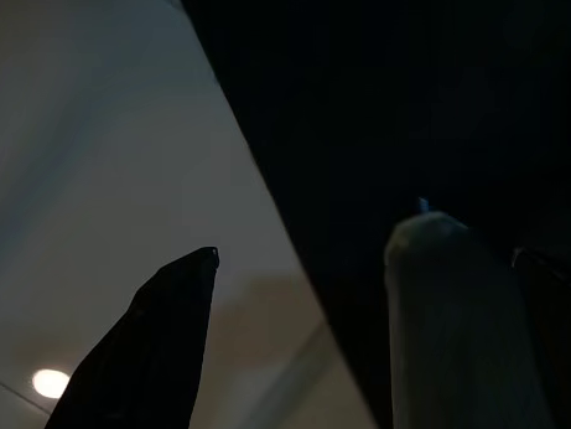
Q: is point x=322, y=341 further away than 1200mm from cam
A: Nope
Q: is point x=278, y=229 further away than 810mm from cam
A: Nope
Q: is point x=287, y=349 further away than 300mm from cam
A: Yep
Q: is point x=253, y=187 further away than 300mm from cam
A: Yep
